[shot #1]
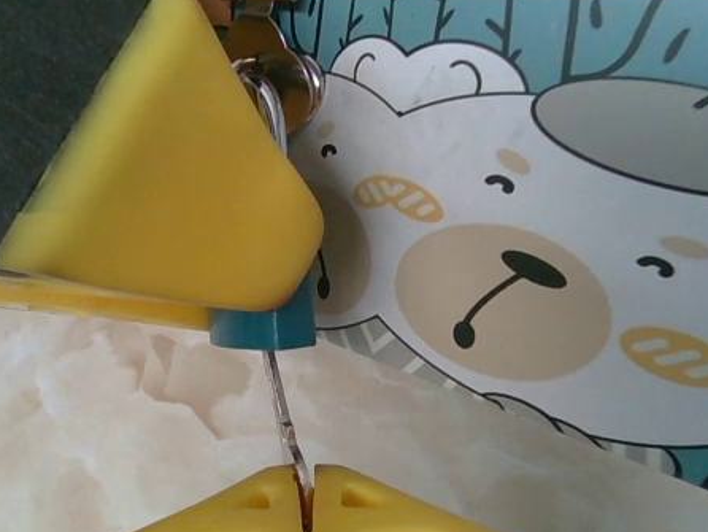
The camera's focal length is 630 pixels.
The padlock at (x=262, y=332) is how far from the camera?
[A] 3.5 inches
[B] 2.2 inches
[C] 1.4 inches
A
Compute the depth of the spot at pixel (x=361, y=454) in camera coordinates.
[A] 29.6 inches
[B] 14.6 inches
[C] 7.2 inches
C
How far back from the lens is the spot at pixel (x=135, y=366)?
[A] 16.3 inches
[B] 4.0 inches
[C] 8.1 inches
C
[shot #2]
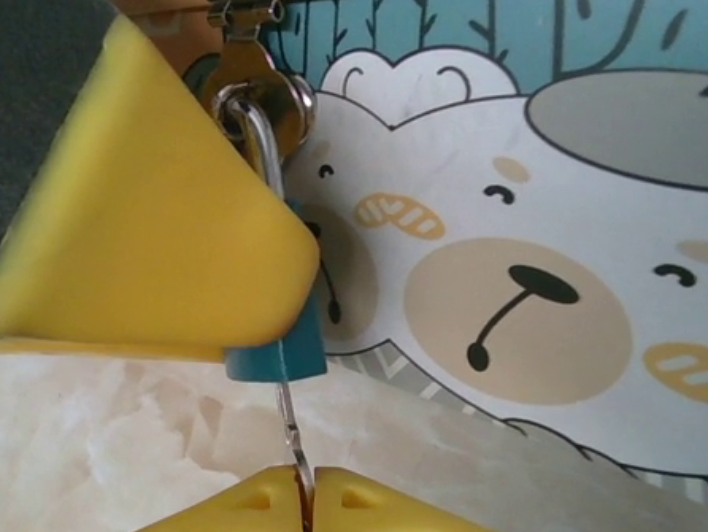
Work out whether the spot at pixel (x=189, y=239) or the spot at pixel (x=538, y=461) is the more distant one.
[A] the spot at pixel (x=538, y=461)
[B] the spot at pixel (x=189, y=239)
A
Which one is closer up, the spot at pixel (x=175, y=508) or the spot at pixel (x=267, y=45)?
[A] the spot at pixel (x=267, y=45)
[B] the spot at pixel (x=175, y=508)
A
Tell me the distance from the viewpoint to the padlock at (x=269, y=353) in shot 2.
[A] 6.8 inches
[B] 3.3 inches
B
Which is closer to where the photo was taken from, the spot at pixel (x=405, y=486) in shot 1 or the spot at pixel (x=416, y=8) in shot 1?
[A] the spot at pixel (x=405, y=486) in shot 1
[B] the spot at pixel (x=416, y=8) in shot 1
B
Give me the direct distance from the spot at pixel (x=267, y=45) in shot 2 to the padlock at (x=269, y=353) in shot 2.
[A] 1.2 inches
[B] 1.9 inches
B
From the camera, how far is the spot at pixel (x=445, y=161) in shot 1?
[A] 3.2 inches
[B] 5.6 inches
A
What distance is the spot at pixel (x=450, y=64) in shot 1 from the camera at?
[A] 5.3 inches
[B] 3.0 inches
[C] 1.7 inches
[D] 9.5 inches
B
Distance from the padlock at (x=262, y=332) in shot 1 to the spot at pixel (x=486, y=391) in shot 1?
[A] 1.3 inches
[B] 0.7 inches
A
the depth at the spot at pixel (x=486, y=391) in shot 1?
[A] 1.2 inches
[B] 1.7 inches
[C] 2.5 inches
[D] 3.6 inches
D
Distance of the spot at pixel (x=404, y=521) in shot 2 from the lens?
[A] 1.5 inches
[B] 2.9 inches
B
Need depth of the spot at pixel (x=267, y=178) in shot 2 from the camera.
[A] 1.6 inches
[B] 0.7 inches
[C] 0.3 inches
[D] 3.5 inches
D
